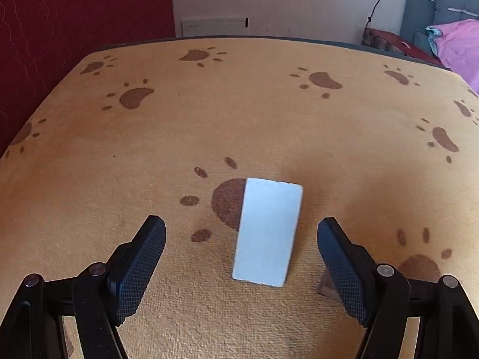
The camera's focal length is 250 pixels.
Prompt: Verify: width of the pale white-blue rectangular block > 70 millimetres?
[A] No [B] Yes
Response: [A]

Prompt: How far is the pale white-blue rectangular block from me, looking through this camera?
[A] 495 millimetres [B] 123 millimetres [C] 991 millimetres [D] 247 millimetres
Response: [B]

